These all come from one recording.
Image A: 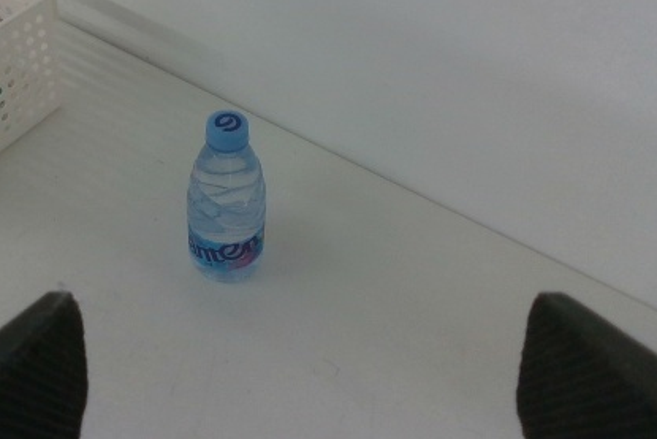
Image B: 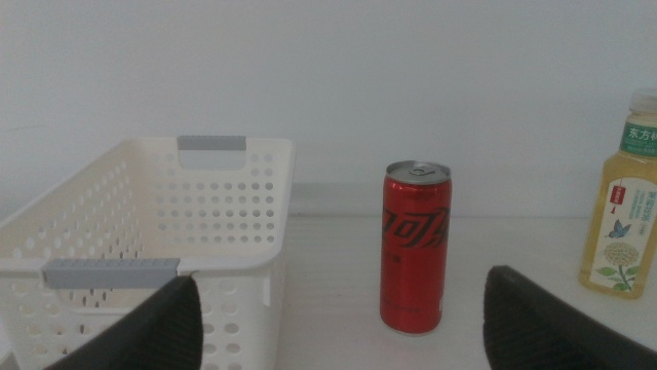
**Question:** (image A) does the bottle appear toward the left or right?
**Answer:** Left

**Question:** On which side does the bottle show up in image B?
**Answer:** Right

